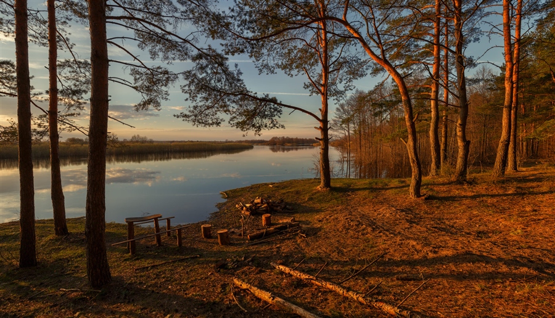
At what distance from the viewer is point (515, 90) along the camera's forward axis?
29.9 feet

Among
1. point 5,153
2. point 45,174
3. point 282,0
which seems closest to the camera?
point 282,0

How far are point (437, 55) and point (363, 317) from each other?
1091cm

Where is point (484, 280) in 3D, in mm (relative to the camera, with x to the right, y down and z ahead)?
(2846, 1667, 3154)

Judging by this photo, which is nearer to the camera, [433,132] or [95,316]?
[95,316]

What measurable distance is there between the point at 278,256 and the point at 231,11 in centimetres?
587

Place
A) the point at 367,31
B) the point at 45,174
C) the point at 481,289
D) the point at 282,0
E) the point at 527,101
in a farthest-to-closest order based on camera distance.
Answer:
1. the point at 45,174
2. the point at 527,101
3. the point at 367,31
4. the point at 282,0
5. the point at 481,289

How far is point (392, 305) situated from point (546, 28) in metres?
14.9

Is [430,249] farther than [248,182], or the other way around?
[248,182]

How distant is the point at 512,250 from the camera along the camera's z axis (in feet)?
12.7

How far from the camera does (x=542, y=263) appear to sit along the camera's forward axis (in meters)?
3.39

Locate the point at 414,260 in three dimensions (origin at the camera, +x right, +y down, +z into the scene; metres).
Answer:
(2.33, 1.73, 3.91)

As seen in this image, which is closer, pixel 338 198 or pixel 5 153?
pixel 338 198

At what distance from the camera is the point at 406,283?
328cm

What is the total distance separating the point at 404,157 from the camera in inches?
896

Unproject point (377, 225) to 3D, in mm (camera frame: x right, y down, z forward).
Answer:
(2550, 1713, 5871)

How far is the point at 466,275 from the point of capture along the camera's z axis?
331 cm

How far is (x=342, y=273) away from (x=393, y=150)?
875 inches

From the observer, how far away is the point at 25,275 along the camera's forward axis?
14.6 ft

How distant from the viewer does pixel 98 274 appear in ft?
12.3

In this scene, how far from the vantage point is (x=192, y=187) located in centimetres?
1548

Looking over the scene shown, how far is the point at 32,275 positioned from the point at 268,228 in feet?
16.3

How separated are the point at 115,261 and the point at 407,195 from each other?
8.62 metres
